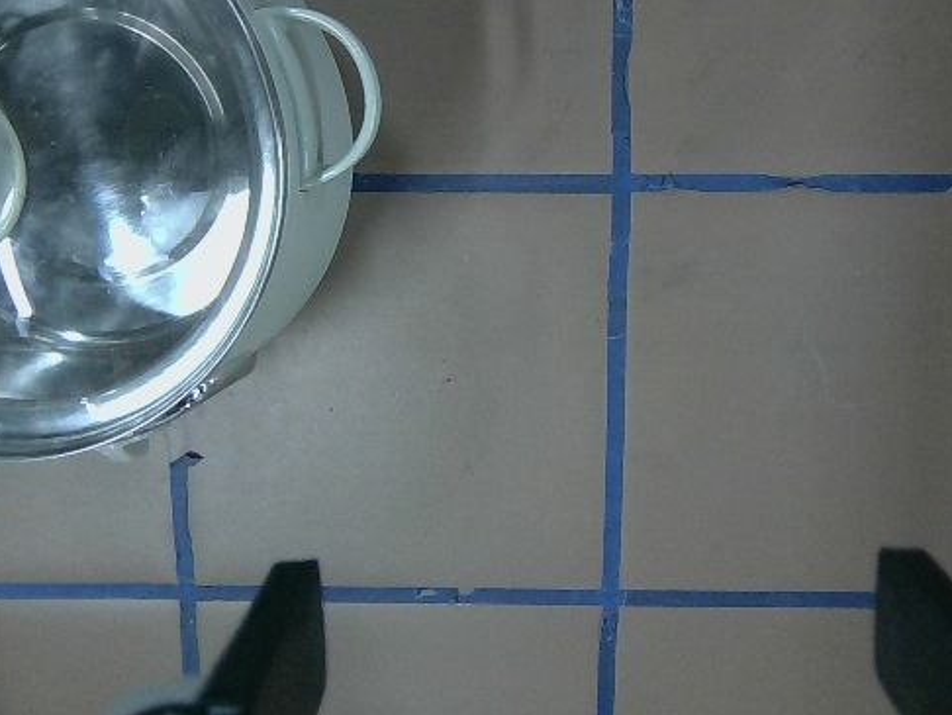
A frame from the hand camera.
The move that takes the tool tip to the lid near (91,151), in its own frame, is 9 in left, 3 in up and 12 in forward.
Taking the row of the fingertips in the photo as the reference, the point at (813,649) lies below it.
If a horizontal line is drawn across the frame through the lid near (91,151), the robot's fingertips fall below it.
